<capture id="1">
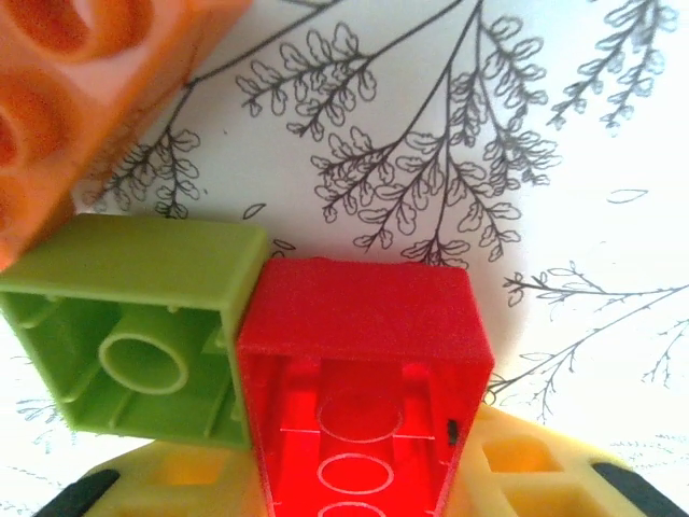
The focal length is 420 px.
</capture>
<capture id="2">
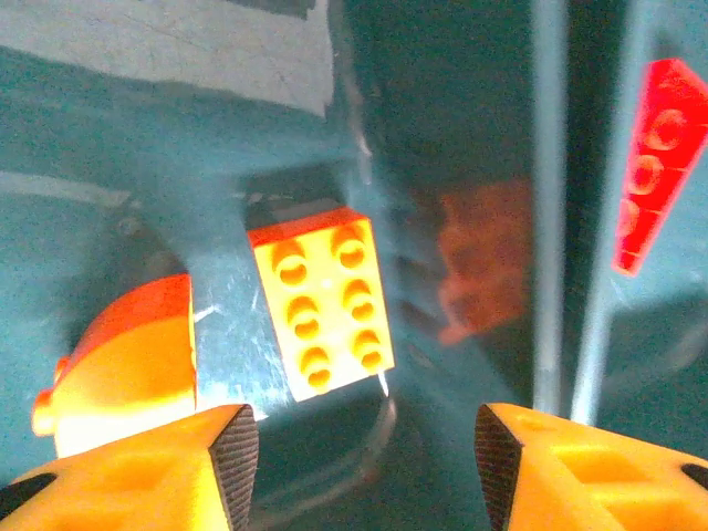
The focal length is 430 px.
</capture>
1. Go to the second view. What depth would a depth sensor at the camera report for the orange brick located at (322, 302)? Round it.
around 12 cm
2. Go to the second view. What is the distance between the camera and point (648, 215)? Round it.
around 15 cm
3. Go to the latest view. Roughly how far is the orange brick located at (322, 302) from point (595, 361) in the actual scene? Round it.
around 7 cm
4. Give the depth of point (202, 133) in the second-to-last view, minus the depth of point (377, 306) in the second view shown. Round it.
-6 cm
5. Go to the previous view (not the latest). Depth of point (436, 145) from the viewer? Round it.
around 6 cm
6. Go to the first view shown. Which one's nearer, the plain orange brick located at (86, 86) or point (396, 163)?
the plain orange brick located at (86, 86)
